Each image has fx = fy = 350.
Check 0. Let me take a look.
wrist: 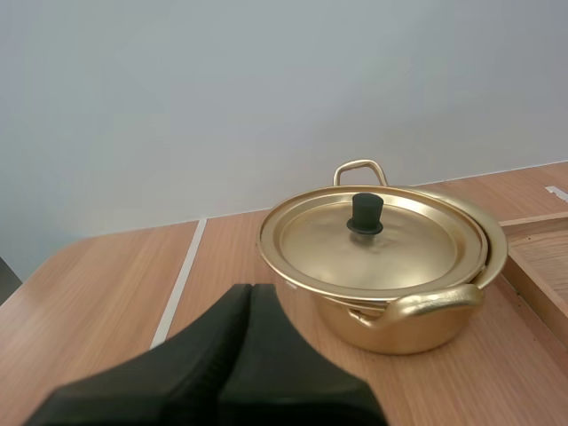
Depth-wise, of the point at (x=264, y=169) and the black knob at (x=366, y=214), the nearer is the black knob at (x=366, y=214).
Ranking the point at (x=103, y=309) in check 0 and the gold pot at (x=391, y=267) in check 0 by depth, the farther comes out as the point at (x=103, y=309) in check 0.
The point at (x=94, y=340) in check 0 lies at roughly 31.7 cm from the camera.
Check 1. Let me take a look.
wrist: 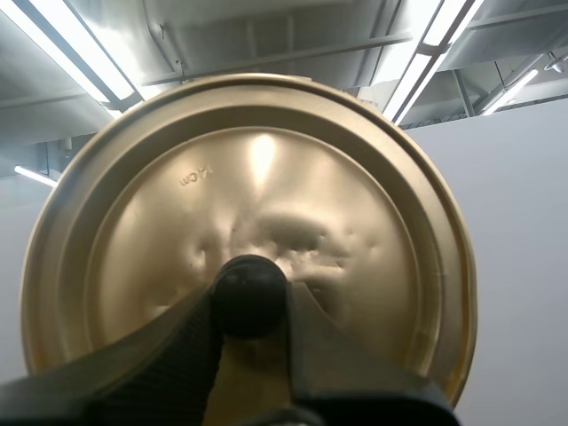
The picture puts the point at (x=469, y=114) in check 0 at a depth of 43.5 cm.
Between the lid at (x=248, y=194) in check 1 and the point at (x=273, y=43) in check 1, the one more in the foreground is the lid at (x=248, y=194) in check 1.
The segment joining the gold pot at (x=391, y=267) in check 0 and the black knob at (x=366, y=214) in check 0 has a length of 4.5 cm.
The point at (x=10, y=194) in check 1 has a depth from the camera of 316.4 cm.
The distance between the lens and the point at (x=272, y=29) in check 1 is 191.6 cm.
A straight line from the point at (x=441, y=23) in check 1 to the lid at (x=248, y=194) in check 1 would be 217.3 cm long.
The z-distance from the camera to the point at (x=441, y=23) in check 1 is 186.8 cm.
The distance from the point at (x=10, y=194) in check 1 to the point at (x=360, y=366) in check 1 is 405.6 cm.
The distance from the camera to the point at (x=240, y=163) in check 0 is 46.2 cm.
